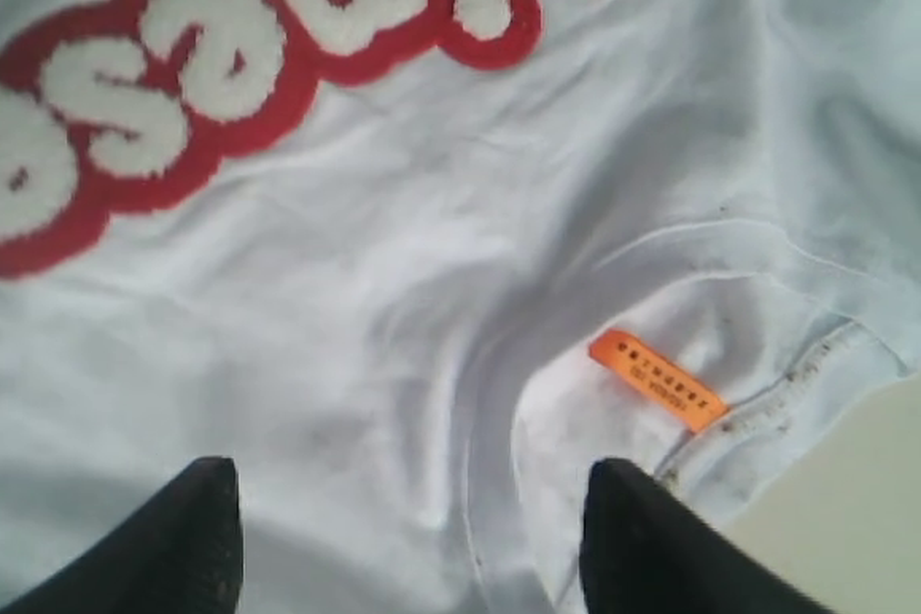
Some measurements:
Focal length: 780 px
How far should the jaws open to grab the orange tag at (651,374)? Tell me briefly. The orange tag at (651,374) has a width of 1.4 cm.
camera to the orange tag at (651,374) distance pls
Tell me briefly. The camera sees the orange tag at (651,374) at a depth of 24.5 cm.
